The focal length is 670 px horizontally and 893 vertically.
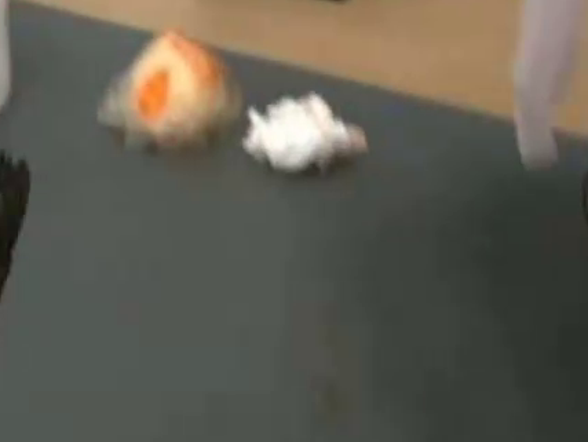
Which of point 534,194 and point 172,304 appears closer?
point 172,304

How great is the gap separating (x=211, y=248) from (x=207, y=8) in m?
0.353

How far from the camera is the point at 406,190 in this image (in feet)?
1.599

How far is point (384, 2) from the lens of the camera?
735mm

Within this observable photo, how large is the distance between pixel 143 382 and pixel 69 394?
4.1 cm

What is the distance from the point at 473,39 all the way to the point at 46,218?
1.376ft

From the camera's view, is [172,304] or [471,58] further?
[471,58]

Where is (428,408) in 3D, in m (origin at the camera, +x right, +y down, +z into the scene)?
(0.069, 0.072, 0.354)

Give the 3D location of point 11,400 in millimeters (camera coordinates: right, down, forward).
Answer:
(-156, 74, 363)

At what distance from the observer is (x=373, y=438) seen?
0.342 meters

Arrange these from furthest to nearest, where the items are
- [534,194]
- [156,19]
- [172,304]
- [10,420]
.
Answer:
[156,19], [534,194], [172,304], [10,420]

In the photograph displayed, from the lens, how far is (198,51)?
0.532 meters

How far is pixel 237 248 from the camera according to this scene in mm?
447

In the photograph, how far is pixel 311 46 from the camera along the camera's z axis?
661 millimetres

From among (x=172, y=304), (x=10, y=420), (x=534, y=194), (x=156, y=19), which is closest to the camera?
(x=10, y=420)

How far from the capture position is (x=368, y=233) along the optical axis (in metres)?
0.454

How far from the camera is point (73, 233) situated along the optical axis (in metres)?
0.461

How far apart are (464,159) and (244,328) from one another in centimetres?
21.3

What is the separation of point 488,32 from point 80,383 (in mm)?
477

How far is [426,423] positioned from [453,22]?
1.373 ft

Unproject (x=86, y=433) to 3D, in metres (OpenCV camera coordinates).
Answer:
(-0.109, 0.083, 0.348)

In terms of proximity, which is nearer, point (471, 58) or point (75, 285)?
point (75, 285)

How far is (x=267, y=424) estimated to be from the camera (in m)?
0.348
